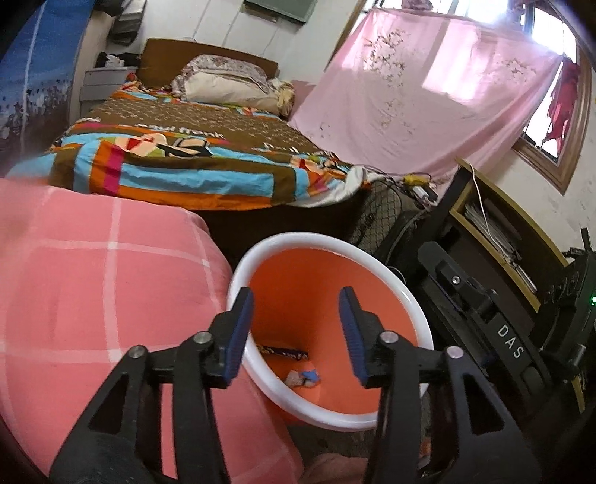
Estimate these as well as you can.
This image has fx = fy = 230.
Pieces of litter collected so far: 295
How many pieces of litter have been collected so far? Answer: 295 pieces
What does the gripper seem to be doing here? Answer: It seems to be putting small bits of rubbish into a bin or picking them out of it.
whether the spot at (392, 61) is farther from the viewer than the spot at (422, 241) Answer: yes
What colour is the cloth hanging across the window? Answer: The cloth hanging across the window is pink.
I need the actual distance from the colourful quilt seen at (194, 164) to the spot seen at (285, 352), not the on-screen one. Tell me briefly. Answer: About 47.1 cm apart.
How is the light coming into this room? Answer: Bright daylight through the window
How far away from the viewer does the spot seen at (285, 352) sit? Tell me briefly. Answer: Roughly 44.4 cm from the viewpoint.
